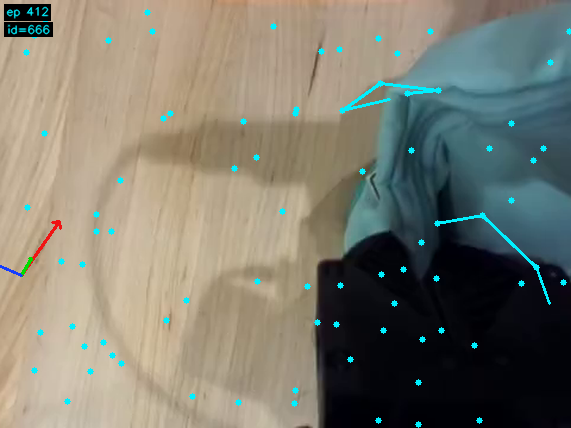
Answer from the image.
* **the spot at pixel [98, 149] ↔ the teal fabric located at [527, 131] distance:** 22.9 centimeters
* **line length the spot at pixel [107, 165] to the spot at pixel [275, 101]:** 10.6 centimeters
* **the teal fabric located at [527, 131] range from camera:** 17.8 centimeters
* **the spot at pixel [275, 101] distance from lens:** 25.8 centimeters
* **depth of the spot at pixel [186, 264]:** 26.4 centimeters
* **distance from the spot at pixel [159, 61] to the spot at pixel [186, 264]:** 12.1 centimeters
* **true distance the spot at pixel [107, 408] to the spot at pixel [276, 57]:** 23.5 centimeters
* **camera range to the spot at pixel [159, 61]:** 26.0 centimeters
